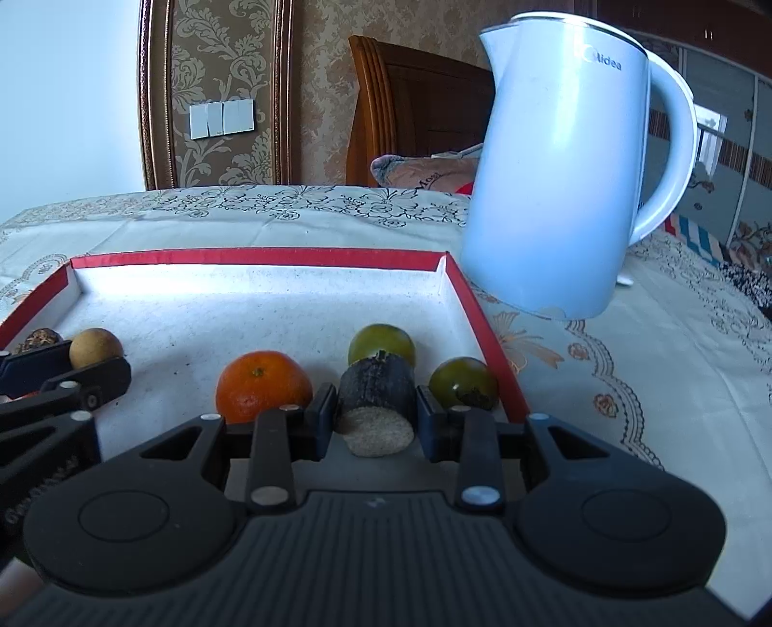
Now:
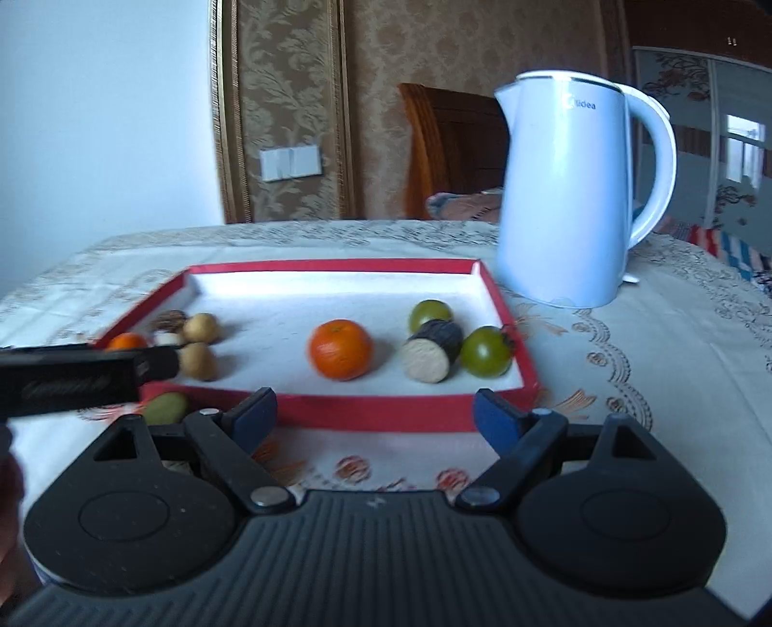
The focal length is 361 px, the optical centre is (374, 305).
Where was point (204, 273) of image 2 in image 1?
[88, 268]
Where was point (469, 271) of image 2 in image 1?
[433, 268]
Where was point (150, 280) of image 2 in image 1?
[43, 270]
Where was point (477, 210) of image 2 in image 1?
[426, 175]
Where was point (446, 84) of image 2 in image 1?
[401, 40]
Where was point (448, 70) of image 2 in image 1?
[404, 25]
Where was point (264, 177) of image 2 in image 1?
[191, 135]
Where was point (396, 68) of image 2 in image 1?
[348, 19]
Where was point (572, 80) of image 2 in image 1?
[589, 27]
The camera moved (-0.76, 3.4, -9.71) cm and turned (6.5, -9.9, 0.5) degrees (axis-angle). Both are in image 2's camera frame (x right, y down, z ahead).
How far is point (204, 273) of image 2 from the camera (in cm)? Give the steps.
Same point in image 1: (88, 268)
Lens distortion: too large to triangulate
Depth ≈ 36.9 cm
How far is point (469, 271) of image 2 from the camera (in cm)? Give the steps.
Same point in image 1: (433, 268)
Lens distortion: small
Without the rotation = (433, 268) rotated by (-6.5, 9.9, -0.5) degrees = (499, 308)
Shift in y = 308 - 271 = 37 px
Pixels from centre = 308 - 305 = 3 px
Depth = (focal length · move down - pixels from centre · move ahead) / shift = (361 · 3.4 - 3 · (-9.71)) / 37 = (1227.4 - (-29.13)) / 37 = 1256.53 / 37 = 34.0 cm
